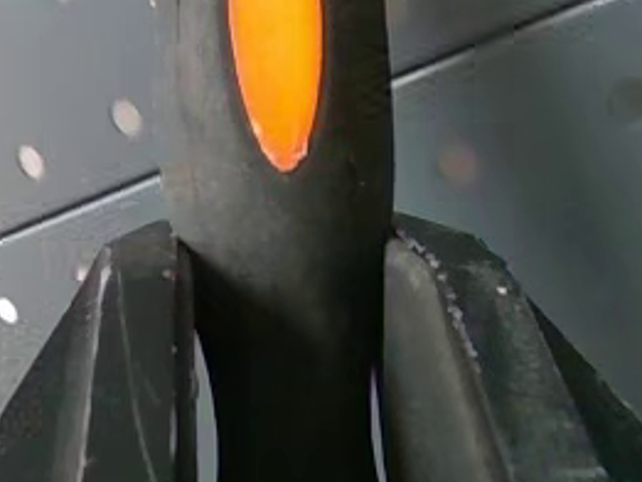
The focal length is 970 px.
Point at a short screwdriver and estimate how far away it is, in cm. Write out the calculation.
Location: (274, 94)
Edges: (179, 235), (390, 233)
Apparent span = sqrt((390 - 179)^2 + (235 - 233)^2) = 211 px
True span: about 2.0 cm
Distance = focal length * true span / apparent span = 970 * 2.0 / 211 = 9.2 cm
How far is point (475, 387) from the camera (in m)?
0.07
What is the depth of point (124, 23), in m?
0.16
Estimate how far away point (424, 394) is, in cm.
7.7
